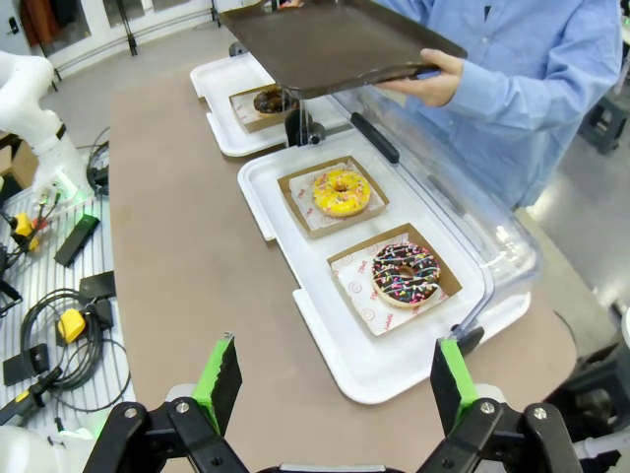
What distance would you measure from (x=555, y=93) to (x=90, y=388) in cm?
92.0

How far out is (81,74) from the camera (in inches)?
113.86

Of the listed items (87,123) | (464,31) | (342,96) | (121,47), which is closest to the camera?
(342,96)

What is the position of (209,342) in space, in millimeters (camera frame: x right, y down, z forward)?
(-144, 132, 456)

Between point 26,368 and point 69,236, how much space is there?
0.350 metres

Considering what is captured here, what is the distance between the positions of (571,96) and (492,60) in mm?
150

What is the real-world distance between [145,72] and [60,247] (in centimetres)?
259.9

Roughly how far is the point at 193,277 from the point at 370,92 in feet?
1.227

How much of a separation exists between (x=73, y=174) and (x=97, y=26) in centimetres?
327.9

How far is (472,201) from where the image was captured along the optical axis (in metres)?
0.333

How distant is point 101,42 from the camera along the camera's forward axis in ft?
9.491

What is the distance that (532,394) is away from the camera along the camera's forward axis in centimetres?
38.8

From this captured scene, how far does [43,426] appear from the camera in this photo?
1.587 ft

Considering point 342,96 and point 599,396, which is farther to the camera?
point 599,396

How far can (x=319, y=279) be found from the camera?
19.61 inches

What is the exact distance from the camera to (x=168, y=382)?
42.3 cm

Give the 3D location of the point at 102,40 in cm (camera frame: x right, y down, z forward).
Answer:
(-228.0, -218.9, 288.4)

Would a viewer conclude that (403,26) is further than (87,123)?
No

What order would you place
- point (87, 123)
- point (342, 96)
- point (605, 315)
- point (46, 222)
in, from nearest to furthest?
point (342, 96), point (46, 222), point (605, 315), point (87, 123)

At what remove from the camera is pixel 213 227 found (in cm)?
57.0

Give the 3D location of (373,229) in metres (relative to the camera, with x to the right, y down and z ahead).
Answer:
(0.090, -0.025, 0.544)

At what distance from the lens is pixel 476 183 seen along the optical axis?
0.362m
